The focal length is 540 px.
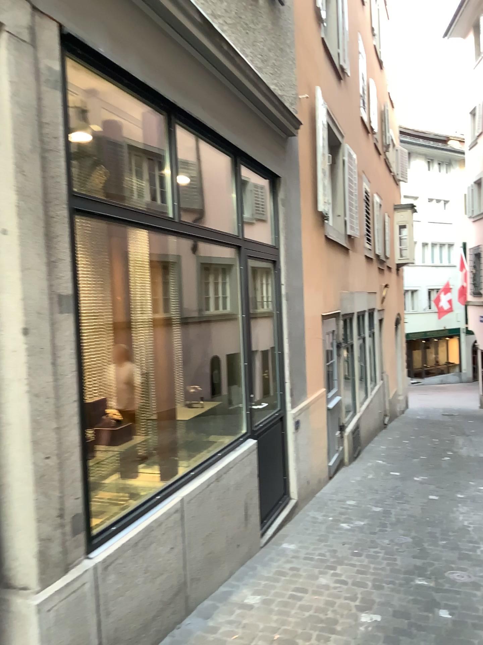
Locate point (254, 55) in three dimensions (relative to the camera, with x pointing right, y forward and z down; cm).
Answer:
(10, 440, -218)

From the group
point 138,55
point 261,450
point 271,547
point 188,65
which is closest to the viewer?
point 138,55

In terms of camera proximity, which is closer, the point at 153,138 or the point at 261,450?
the point at 153,138

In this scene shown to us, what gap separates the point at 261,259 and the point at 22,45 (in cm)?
264

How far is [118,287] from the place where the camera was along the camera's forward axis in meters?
3.59

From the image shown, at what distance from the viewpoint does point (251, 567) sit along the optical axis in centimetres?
370

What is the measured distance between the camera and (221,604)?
10.3 ft

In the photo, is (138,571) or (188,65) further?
(188,65)

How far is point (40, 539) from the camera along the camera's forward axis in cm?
202

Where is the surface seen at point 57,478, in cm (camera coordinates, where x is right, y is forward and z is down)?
(-73, 212, 63)

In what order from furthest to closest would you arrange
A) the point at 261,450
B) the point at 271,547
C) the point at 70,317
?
the point at 261,450 → the point at 271,547 → the point at 70,317

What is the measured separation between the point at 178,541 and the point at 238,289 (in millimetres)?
1936

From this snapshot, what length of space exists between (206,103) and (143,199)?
1.12 metres

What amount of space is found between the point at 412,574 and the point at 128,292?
8.96 feet

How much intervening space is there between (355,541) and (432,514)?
1.09 m

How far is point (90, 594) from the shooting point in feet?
7.31

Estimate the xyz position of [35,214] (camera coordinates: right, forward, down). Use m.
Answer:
(-0.79, 2.04, -0.41)

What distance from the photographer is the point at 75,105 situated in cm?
266

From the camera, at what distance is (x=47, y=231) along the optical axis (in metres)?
2.12

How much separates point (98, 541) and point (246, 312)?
2230mm

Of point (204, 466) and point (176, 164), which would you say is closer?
point (176, 164)

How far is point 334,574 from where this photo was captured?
360 cm

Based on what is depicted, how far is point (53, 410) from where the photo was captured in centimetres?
211
